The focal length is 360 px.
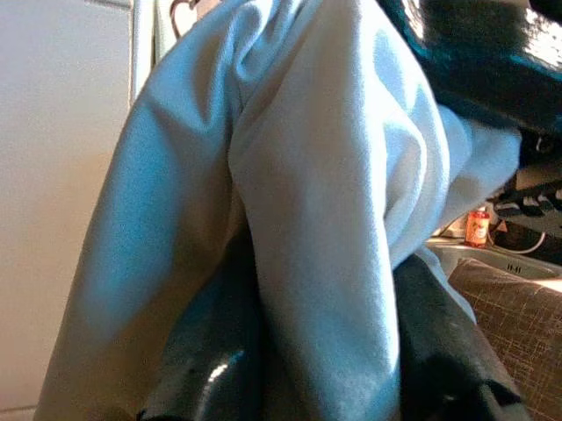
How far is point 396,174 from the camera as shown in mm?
65

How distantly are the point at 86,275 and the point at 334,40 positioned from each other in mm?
74

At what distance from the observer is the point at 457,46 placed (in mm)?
71

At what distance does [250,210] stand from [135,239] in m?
0.031

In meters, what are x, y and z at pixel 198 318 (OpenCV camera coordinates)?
(-0.015, 0.018, 0.061)

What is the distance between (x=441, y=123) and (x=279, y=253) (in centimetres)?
4.2

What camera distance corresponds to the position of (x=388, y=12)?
72 millimetres

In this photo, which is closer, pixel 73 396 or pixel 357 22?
pixel 357 22

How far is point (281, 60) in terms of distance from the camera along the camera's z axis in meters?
0.076

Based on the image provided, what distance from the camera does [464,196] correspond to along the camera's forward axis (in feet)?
0.284

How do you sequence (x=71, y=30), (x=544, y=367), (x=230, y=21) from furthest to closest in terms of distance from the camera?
(x=544, y=367) → (x=71, y=30) → (x=230, y=21)

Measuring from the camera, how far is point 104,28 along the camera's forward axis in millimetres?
243

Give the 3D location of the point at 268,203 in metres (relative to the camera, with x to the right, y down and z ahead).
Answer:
(-0.003, -0.002, 0.066)

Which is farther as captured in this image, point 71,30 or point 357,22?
point 71,30

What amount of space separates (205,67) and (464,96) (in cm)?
5.9

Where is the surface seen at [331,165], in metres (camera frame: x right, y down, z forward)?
(0.008, -0.008, 0.059)

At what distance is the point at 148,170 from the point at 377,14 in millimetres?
60

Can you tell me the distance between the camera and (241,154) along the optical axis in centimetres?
7.9

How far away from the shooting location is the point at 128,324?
0.275 feet

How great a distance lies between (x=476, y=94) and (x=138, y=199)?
7.9 centimetres

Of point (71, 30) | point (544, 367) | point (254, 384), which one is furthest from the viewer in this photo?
point (544, 367)

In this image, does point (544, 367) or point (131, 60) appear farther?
point (544, 367)

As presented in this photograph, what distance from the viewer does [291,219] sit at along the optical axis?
0.060m
